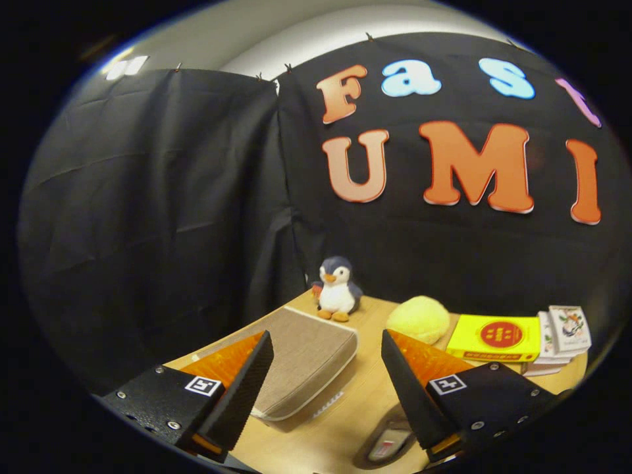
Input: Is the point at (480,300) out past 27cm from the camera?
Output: Yes.
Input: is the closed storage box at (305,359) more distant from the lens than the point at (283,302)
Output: No.
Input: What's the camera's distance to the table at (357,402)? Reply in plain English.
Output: The camera is 30.4cm from the table at (357,402).
